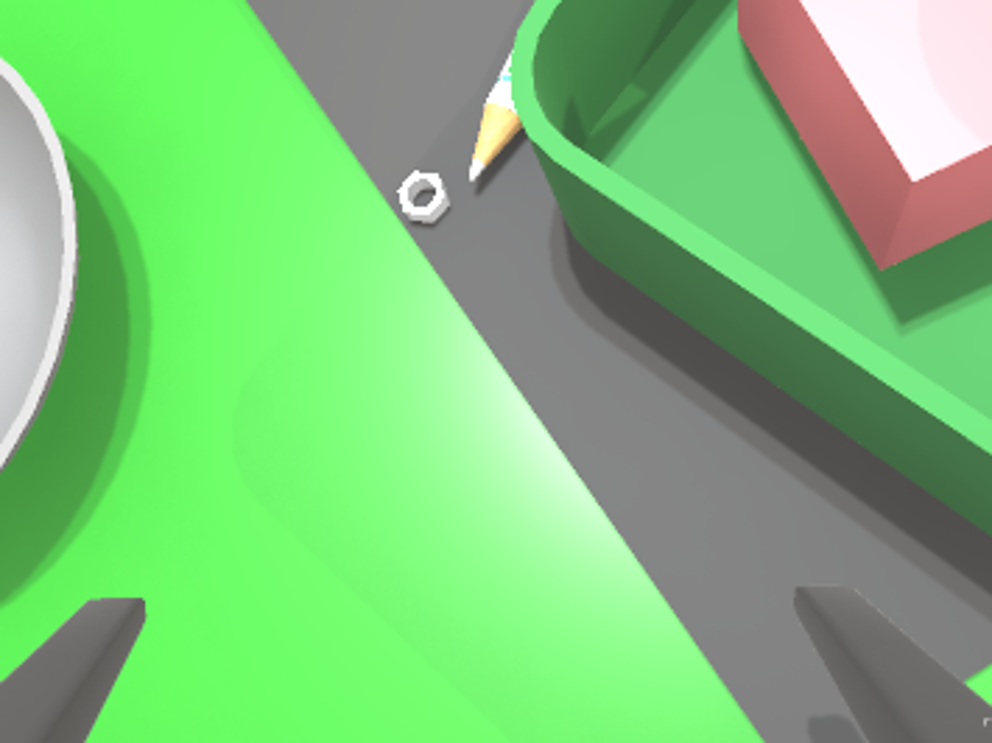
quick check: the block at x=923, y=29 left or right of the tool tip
right
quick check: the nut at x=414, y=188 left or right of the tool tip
left
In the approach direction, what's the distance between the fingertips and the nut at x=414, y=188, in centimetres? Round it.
12
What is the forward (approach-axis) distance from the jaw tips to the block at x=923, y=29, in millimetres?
59
